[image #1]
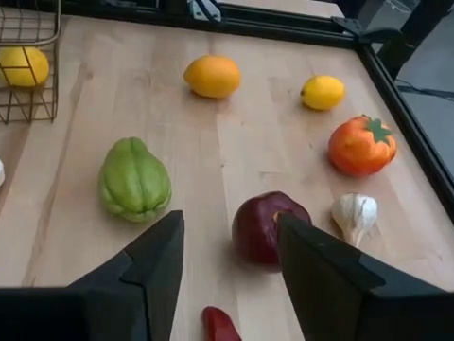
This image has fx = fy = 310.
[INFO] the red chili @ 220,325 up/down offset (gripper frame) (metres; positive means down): +0.16
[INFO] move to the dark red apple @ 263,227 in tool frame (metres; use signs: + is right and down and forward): +0.04, +0.08, +0.13
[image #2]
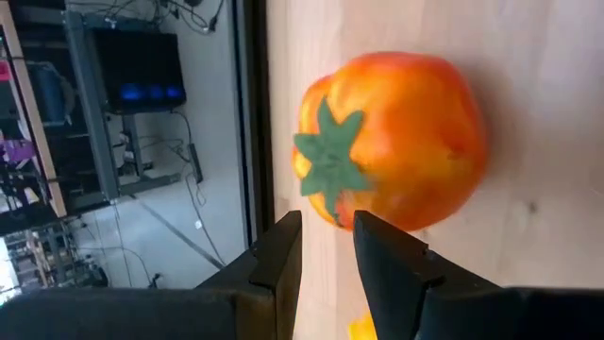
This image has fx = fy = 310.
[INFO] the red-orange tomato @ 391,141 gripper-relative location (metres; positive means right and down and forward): +0.02, -0.03, +0.00
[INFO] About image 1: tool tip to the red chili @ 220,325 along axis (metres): 0.10
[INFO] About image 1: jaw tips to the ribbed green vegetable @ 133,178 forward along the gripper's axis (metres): 0.17
